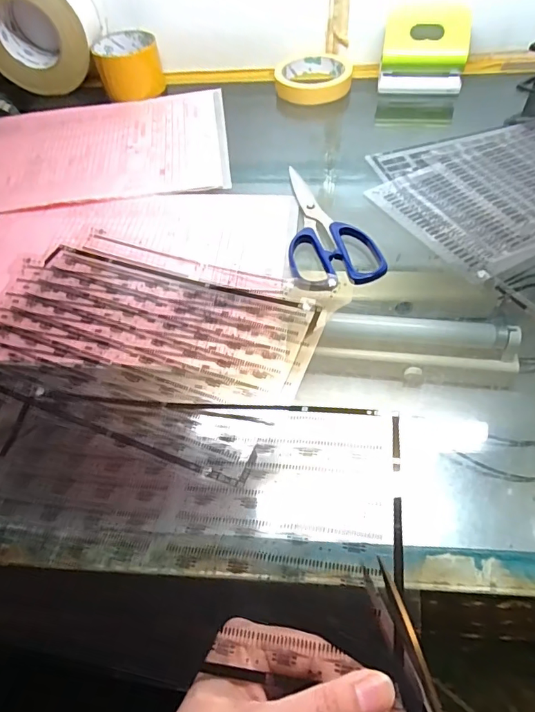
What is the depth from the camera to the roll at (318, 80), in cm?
59.3
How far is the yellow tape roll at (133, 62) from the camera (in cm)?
60.1
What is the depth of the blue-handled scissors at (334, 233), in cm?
42.0
